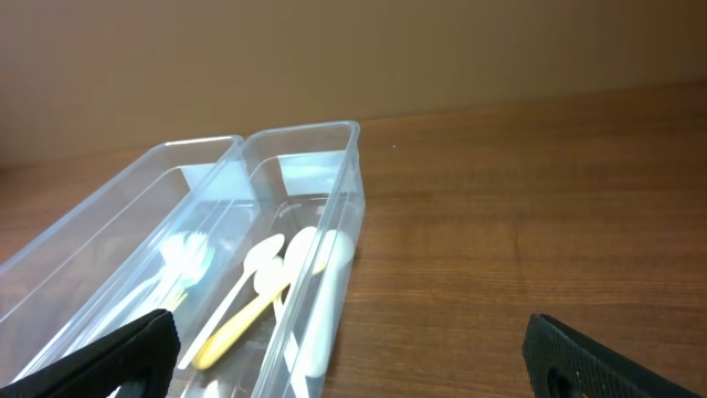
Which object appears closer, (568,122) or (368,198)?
(368,198)

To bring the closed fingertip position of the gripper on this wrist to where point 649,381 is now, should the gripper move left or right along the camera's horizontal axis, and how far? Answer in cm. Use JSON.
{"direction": "right", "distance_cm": 5.1}

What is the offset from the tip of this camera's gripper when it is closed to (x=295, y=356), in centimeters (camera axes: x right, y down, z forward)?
(-3.1, 5.7, 11.1)

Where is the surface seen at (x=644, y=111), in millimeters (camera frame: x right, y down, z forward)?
(389, -114, 469)

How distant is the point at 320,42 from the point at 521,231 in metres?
0.41

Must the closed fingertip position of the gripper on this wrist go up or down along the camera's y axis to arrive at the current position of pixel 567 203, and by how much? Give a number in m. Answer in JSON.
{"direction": "up", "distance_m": 0.028}

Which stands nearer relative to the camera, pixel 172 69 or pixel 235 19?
pixel 235 19

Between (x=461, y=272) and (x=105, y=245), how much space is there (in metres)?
0.36

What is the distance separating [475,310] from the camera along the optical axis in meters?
0.28

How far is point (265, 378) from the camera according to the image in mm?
169

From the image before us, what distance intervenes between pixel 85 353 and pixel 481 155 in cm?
45.9

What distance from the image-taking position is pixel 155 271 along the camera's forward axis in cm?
39.6

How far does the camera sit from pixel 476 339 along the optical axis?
26.3 centimetres

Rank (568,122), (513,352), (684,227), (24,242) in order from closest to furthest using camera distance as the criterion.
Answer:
1. (513,352)
2. (684,227)
3. (568,122)
4. (24,242)

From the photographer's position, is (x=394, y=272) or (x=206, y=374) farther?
(x=394, y=272)

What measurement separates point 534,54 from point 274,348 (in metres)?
0.54

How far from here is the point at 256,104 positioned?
2.124ft

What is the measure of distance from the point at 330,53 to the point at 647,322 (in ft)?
1.68

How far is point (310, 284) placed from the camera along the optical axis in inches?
9.06

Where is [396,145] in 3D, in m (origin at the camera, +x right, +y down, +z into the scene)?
(0.067, -0.077, 0.527)

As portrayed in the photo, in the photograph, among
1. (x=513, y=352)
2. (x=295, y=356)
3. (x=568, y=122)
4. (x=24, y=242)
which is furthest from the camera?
(x=24, y=242)

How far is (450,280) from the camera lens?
1.024 ft

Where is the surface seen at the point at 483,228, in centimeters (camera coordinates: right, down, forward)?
(13.2, 3.0, 35.5)

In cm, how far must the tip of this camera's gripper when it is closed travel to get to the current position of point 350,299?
23.0

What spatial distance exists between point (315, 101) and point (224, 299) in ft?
1.28

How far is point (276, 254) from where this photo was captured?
378mm

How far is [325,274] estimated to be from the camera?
26.0 centimetres
